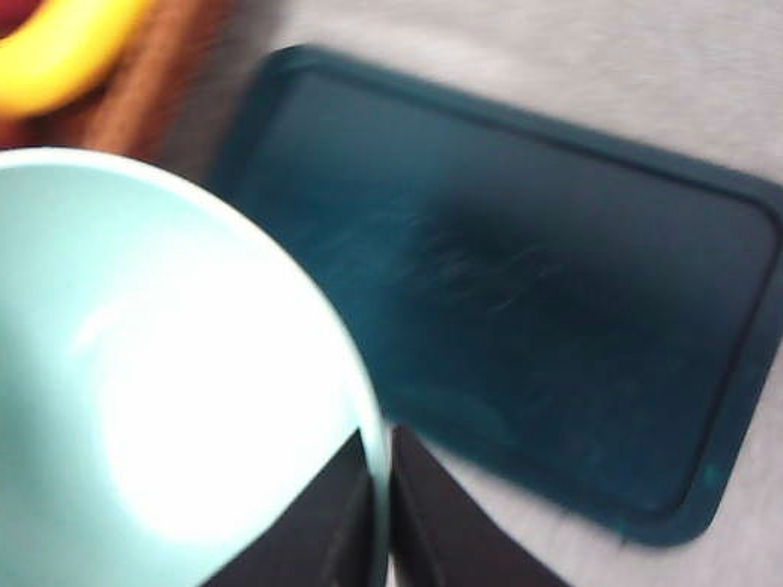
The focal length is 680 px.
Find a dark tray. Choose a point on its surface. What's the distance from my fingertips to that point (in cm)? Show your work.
Where the fingertips would meet: at (384, 448), depth ~ 12.3 cm
Dark tray: at (562, 296), depth ~ 29.7 cm
Ahead = object depth - fingertip depth = 29.7 - 12.3 = 17.4 cm
Right of the fingertips ~ 8.0 cm
Down from the fingertips ~ -2.5 cm
Straight-line distance = sqrt(ahead**2 + right**2 + down**2) = sqrt(17.4**2 + 8.0**2 + (-2.5)**2) = 19.3 cm
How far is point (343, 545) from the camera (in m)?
0.08
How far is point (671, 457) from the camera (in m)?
0.27
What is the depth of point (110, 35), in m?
0.32
